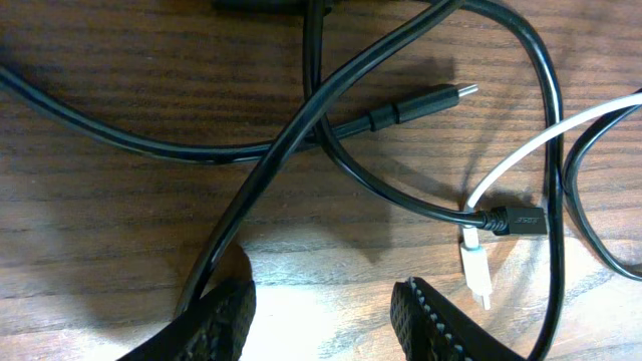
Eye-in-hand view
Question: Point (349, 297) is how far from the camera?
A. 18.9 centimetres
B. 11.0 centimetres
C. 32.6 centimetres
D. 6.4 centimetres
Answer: B. 11.0 centimetres

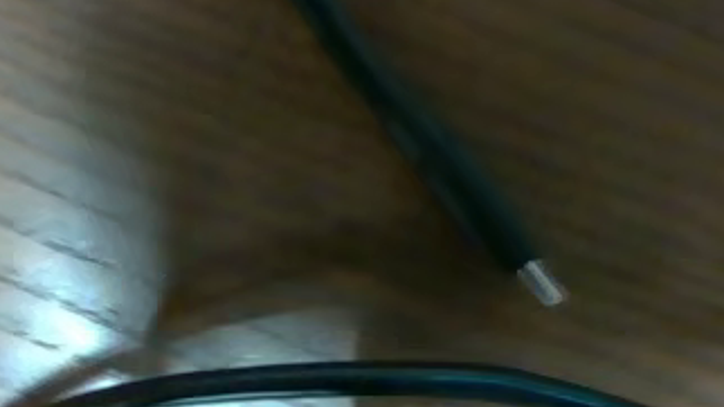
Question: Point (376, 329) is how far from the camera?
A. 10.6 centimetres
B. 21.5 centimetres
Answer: A. 10.6 centimetres

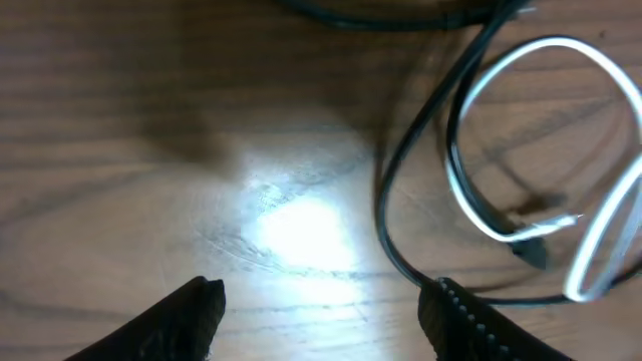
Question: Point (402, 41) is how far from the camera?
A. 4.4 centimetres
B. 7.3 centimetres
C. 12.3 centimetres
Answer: C. 12.3 centimetres

